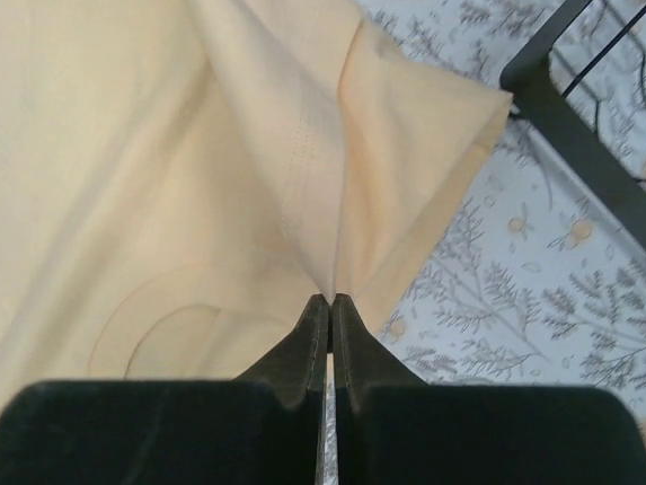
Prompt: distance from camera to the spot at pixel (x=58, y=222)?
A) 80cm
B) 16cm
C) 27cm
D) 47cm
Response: C

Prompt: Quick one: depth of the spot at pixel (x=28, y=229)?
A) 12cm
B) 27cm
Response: B

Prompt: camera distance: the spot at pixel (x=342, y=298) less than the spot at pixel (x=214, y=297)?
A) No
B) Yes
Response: B

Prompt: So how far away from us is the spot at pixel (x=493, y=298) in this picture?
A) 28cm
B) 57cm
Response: A

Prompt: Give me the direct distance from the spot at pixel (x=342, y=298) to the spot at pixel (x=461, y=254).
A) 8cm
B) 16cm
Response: B

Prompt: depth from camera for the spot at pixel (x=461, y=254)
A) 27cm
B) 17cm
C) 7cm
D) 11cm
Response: A

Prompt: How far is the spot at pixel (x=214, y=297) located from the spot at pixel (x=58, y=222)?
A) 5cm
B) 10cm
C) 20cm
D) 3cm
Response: B

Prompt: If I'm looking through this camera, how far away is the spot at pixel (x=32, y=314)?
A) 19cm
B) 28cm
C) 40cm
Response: B

